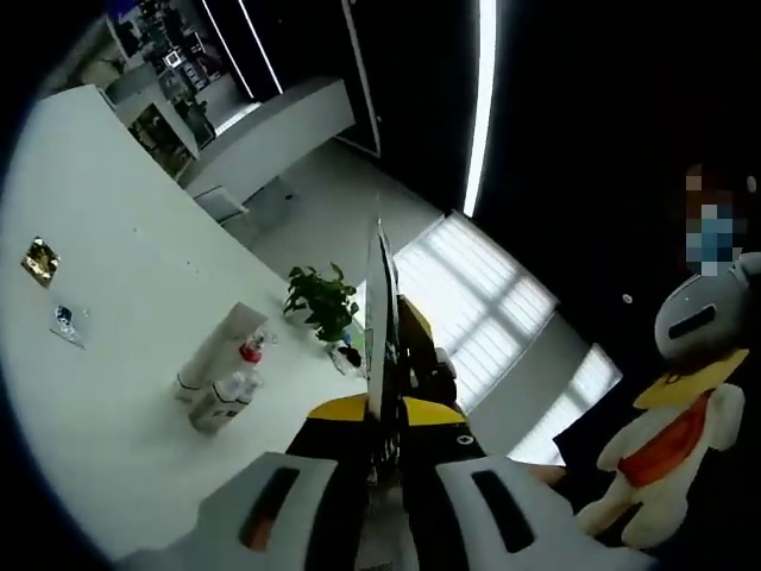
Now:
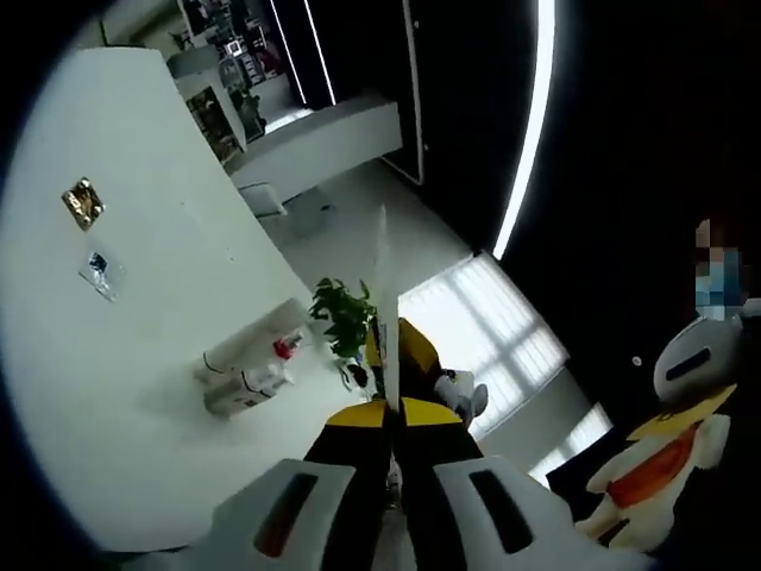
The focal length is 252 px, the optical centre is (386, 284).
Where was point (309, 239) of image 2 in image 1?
[278, 231]
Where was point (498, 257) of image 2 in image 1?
[470, 214]
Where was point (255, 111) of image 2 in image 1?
[202, 116]
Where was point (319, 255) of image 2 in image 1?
[291, 245]
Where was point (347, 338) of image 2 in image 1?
[329, 323]
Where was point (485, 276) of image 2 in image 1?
[460, 235]
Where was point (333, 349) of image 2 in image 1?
[318, 335]
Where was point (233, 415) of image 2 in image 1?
[220, 428]
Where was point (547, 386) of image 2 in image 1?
[541, 333]
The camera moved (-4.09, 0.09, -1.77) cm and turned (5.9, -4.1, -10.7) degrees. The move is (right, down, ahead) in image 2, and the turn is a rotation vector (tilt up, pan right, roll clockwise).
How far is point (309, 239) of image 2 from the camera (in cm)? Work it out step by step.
In image 1: (278, 231)
Lens distortion: too large to triangulate
Depth by eye ≈ 329.8 cm
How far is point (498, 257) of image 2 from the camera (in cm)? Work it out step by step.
In image 1: (470, 214)
Lens distortion: too large to triangulate
Depth by eye ≈ 261.8 cm
